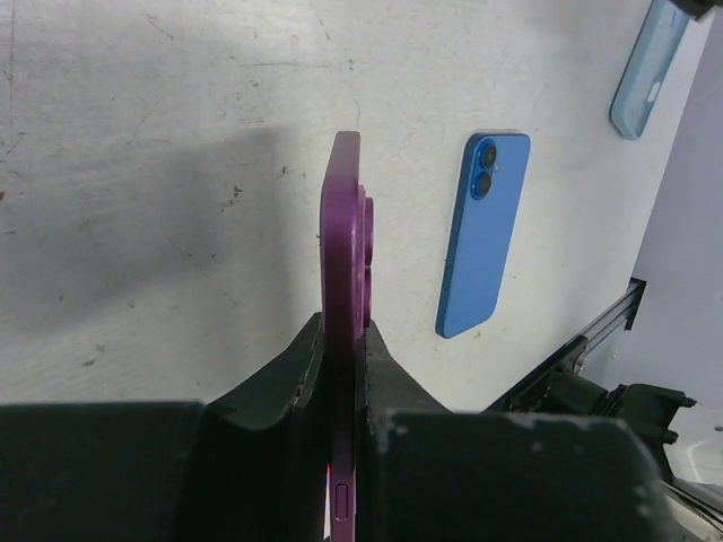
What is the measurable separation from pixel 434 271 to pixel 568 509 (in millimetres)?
271

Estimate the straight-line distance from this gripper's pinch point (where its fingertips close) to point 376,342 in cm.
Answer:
3.4

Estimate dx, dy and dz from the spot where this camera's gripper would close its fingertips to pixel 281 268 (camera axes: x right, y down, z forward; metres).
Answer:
(-0.031, -0.021, 0.060)

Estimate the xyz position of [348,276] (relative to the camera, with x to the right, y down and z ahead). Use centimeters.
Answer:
(-0.3, 0.0, 10.6)

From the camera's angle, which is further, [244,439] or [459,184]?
[459,184]

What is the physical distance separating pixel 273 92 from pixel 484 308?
24.0 cm

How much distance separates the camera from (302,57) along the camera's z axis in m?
0.18

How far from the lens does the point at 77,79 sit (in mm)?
132

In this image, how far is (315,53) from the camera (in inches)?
7.19

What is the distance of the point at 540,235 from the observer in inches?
15.44

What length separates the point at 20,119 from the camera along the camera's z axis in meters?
0.13

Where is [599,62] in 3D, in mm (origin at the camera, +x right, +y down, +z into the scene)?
(195, -173, 356)

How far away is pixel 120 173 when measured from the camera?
0.15m

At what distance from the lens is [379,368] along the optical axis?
0.320 ft

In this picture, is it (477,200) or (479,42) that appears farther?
(477,200)

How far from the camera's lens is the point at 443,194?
0.906 ft

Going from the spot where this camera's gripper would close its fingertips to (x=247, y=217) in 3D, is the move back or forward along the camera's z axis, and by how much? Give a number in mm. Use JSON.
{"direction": "forward", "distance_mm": 39}

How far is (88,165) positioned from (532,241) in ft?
1.12

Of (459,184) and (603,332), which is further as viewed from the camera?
(603,332)

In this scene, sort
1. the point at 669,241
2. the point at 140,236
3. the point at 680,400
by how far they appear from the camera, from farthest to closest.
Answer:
the point at 669,241 > the point at 680,400 > the point at 140,236

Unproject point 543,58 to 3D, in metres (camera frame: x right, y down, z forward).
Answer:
(0.126, -0.149, 0.300)

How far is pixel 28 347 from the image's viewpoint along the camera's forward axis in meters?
0.15

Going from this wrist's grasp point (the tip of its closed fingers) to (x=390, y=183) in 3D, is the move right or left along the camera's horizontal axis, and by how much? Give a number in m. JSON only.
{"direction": "right", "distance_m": 0.022}

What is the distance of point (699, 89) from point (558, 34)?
422 mm

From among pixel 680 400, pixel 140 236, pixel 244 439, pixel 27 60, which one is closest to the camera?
pixel 244 439

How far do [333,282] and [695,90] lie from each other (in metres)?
0.70

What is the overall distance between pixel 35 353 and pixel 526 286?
373mm
